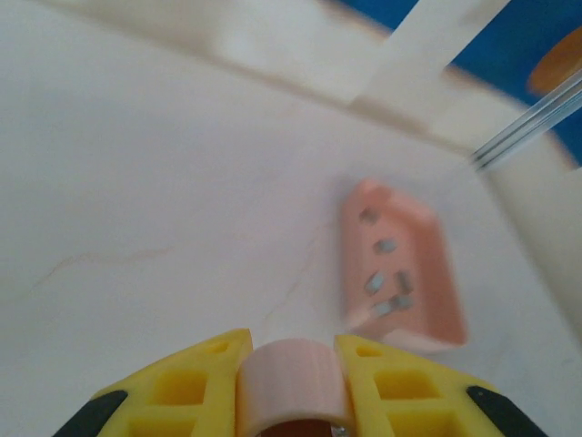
Which of these two is further from the camera: the salmon-pink tray at (428, 274), the stapler at (293, 381)? Use a full sentence.
Of the salmon-pink tray at (428, 274) and the stapler at (293, 381), the one with the larger depth is the salmon-pink tray.
which is nearer, the point at (190, 199) or the point at (458, 167)
Use a full sentence.
From the camera's viewpoint, the closer of the point at (190, 199) and the point at (458, 167) is the point at (190, 199).
Depth to the point at (250, 107), please. (Unit: mm) Use a full sentence.
The camera's distance to the point at (250, 107) comes out to 454mm.
Has the point at (395, 85) got more than 300mm of space between it and the camera? (yes/no)
Yes
Which is the closer of the two, the point at (231, 44) or the point at (424, 99)? Use a full sentence.
Comparing the point at (231, 44) with the point at (424, 99), the nearer to the camera is the point at (231, 44).
Find the distance between the point at (458, 167) and the stapler at (293, 381). (Unit: mm) Tell me briefly.
The point at (458, 167) and the stapler at (293, 381) are 718mm apart.
